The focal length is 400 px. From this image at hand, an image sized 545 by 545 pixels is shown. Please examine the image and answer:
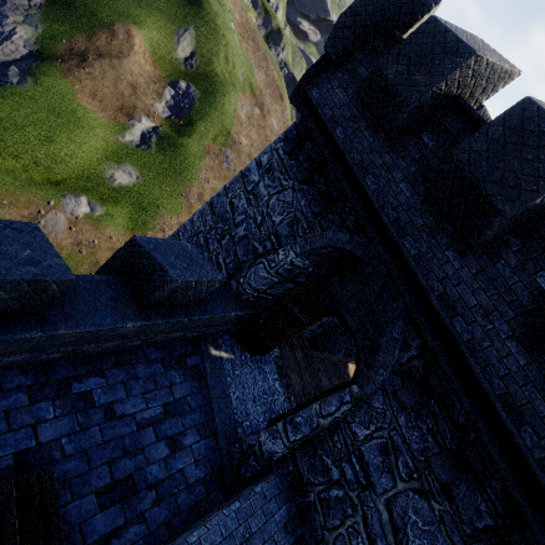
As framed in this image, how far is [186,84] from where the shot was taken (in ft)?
118

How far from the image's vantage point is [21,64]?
87.1 ft

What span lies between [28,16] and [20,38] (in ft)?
7.65

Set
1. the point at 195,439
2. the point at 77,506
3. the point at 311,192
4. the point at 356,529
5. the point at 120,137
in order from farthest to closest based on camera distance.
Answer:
1. the point at 120,137
2. the point at 311,192
3. the point at 195,439
4. the point at 356,529
5. the point at 77,506

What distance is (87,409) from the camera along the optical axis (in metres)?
6.48

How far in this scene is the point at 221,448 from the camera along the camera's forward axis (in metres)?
8.01

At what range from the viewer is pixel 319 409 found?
7209 mm

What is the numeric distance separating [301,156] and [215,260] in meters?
3.41

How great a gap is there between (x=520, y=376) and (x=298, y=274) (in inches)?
192

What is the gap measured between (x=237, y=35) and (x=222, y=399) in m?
46.9

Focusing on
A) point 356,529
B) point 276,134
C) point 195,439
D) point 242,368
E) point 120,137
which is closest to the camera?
point 356,529

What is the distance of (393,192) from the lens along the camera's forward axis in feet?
22.7

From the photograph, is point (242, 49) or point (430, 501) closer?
point (430, 501)

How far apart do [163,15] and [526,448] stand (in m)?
42.7

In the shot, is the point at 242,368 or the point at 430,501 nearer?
the point at 430,501

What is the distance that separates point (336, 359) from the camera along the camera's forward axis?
43.9ft

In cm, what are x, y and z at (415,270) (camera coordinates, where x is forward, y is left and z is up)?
(629, -223, 7)

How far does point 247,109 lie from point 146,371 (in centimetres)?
3871

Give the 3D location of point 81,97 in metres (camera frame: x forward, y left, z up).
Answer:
(27.65, 13.92, 12.80)

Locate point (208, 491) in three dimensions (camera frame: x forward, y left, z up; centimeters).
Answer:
(740, 112, -377)

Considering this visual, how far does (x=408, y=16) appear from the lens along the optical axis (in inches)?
305

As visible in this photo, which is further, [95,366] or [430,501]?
[95,366]

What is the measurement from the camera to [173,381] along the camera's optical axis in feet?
26.4
